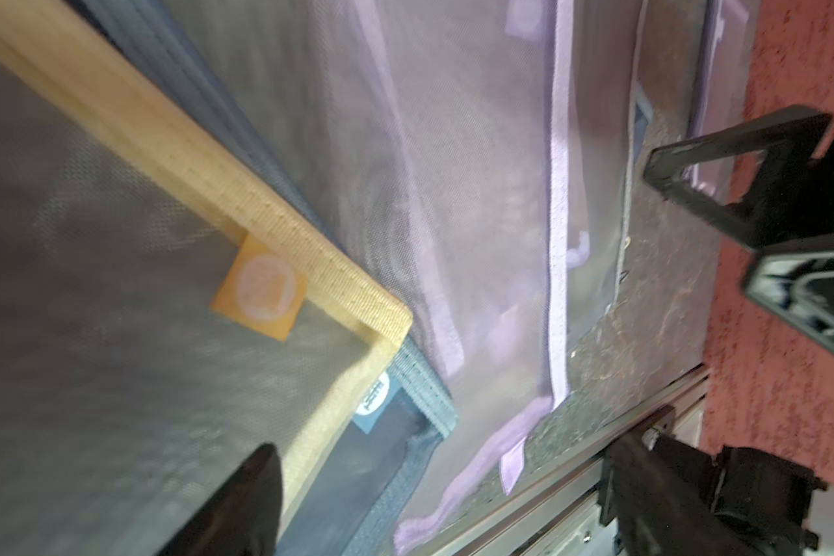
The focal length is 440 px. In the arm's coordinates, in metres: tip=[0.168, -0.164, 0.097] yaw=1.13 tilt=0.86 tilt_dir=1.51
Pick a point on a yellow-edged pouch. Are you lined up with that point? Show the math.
Yellow-edged pouch: at (32, 300)
Where the gripper would land, going straight down: (331, 378)
Offset right in the picture ≈ -0.059 m
Offset up in the picture ≈ 0.036 m
Picture right, in the arm's axes = (cos(yaw), sin(yaw)) = (cos(1.13), sin(1.13)) = (0.427, 0.904)
Picture up, in the arm's axes = (-sin(yaw), cos(yaw)) = (-0.904, 0.427)
Move = offset right × picture right + offset up × picture up = -0.059 × (0.427, 0.904) + 0.036 × (-0.904, 0.427) = (-0.058, -0.038) m
New position = tip + move = (0.168, -0.164) + (-0.058, -0.038) = (0.110, -0.202) m
Length of the move = √((-0.058)² + (-0.038)²) = 0.069 m
Lined up (within 0.02 m)? 0.069 ≥ 0.02, so no
